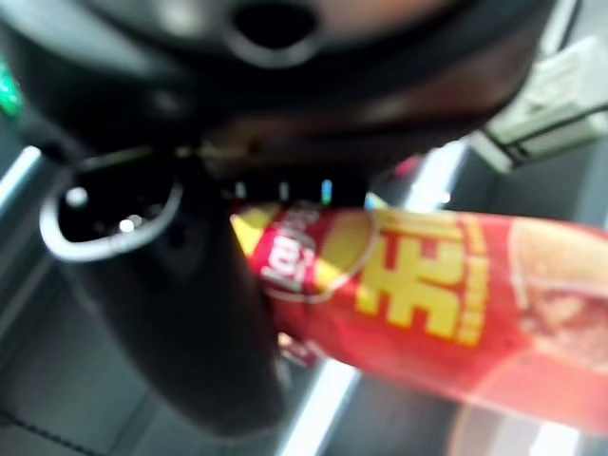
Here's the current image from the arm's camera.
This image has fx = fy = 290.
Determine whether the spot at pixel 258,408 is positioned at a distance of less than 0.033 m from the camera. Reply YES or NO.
NO
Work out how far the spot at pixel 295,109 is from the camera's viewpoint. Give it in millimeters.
47 mm
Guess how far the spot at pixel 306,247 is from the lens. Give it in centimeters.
7.5 cm
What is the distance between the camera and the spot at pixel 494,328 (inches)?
2.4 in
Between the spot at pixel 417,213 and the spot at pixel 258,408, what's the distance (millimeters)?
69 mm
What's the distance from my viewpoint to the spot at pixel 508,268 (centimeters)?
6.3 cm
